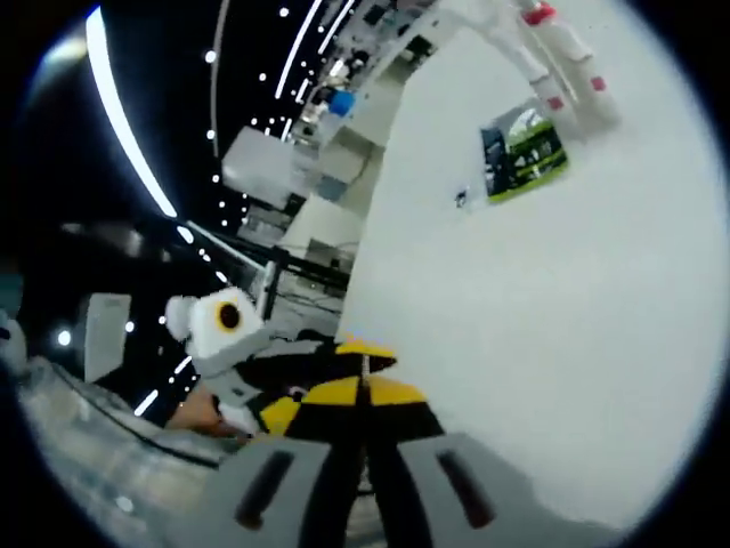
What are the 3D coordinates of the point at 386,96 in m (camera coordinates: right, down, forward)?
(0.222, -1.855, 2.018)

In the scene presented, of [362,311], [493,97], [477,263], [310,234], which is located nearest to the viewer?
[477,263]

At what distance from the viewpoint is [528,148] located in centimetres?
20.5

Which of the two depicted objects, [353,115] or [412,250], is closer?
[412,250]

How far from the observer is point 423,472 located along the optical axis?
0.146ft

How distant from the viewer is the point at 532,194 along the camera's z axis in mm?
197

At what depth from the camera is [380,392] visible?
8.8 cm

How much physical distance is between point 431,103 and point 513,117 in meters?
0.338

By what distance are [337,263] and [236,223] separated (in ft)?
13.790

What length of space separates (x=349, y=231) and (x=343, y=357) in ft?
6.487

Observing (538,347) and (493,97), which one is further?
(493,97)

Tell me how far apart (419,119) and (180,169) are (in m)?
3.817

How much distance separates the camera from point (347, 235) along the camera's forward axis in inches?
82.17

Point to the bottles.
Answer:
[558, 46]

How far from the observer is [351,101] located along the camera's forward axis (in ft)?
7.747

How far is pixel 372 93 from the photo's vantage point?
200.3 centimetres

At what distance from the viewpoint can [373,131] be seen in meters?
2.515

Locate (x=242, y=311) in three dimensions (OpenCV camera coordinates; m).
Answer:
(-0.106, 0.033, 0.185)
